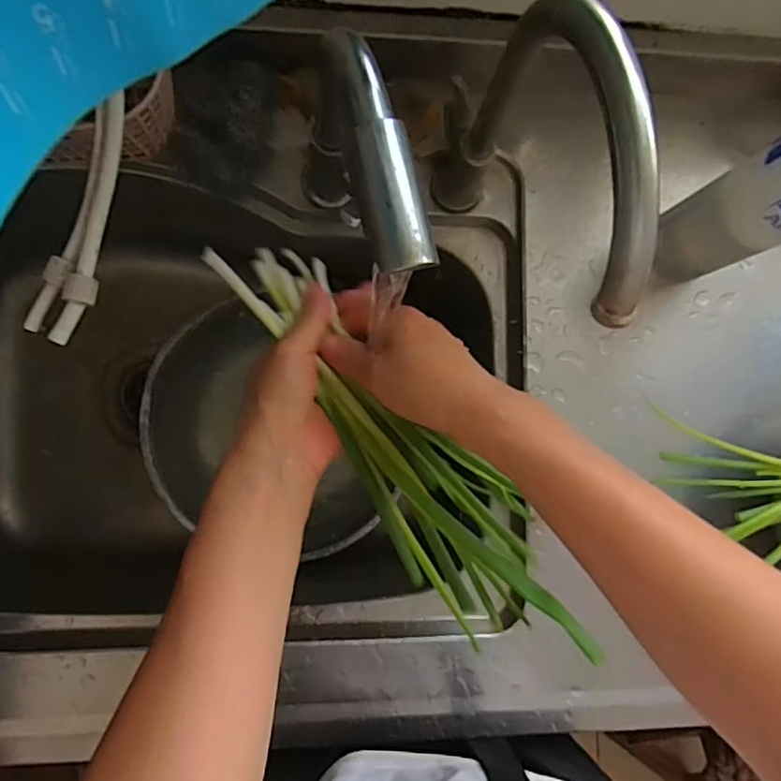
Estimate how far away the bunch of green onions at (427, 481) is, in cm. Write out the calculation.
Endpoints: (205, 249), (599, 663)
Physical size ≈ 34.6 cm
Apparent size = √((599 - 205)² + (663 - 249)²) = 572 px
Focal length ≈ 600 px
Depth = focal length · physical size / apparent size = 600 · 34.6 / 572 = 36.3 cm
